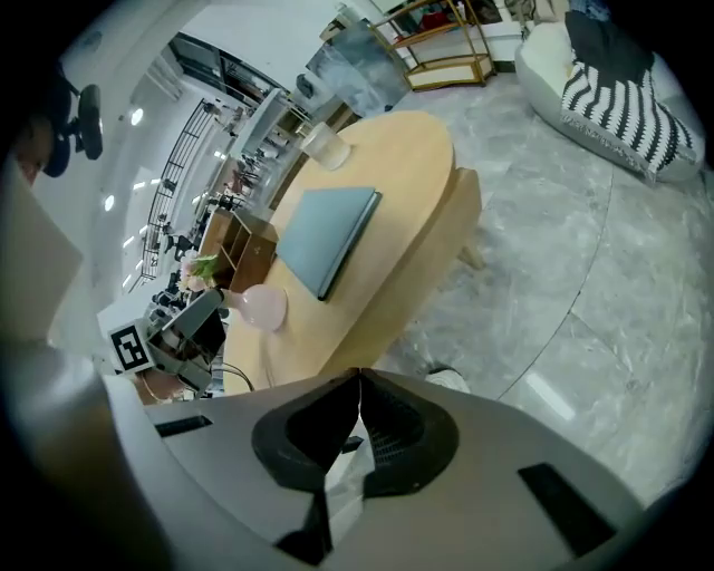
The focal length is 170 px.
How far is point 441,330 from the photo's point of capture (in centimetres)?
51.5

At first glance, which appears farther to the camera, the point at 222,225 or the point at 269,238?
the point at 222,225

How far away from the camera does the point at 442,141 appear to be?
149 mm

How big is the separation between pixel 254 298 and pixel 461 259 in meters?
0.603

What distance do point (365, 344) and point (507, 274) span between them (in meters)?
0.513

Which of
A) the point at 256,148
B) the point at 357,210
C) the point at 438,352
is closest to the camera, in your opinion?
the point at 357,210

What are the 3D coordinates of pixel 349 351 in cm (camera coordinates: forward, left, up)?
(19.2, 1.2, -7.8)

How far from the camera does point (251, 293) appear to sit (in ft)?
0.795

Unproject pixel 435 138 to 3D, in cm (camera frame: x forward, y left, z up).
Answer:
(15.6, -9.2, 18.1)

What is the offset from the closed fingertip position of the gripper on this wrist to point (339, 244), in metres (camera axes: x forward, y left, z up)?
(0.088, 0.017, 0.102)

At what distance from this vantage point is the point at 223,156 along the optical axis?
13.522 feet

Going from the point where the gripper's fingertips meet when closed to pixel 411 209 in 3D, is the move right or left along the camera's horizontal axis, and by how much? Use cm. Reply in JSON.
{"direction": "right", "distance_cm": 5.8}

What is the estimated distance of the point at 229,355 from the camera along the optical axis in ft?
1.672

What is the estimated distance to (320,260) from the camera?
0.692 ft

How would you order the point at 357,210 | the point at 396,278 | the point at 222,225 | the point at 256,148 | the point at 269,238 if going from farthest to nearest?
the point at 256,148, the point at 222,225, the point at 269,238, the point at 357,210, the point at 396,278

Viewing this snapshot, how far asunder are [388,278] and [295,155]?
8.115 feet

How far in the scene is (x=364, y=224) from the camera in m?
0.188

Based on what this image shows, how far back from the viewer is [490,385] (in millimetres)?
378

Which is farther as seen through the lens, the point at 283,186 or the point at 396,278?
the point at 283,186

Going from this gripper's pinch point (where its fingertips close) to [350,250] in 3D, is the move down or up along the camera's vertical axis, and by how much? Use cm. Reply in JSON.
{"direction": "up", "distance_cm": 9.5}

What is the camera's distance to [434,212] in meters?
0.142

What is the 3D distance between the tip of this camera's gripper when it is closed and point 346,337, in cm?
6.8

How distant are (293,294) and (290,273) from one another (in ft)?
0.159

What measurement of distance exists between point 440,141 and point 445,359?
21.79 inches

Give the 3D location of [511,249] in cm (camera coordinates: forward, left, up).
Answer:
(42.7, -48.7, 12.0)

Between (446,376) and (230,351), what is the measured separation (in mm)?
732

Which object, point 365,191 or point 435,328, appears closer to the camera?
point 365,191
